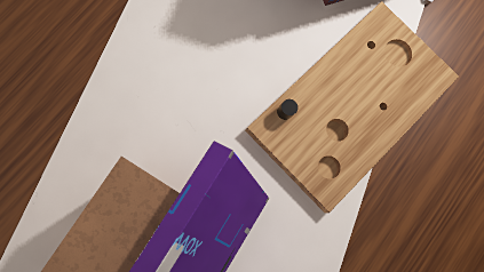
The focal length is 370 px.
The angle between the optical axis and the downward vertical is 14°.
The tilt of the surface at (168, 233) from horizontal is 28°.
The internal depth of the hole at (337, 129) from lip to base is 0.9 centimetres.
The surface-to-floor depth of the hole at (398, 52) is 0.5 centimetres.
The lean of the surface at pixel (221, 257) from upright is 28°.
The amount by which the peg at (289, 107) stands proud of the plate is 1.5 centimetres.
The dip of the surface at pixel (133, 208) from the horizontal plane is 0°.
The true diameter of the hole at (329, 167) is 1.9 centimetres.
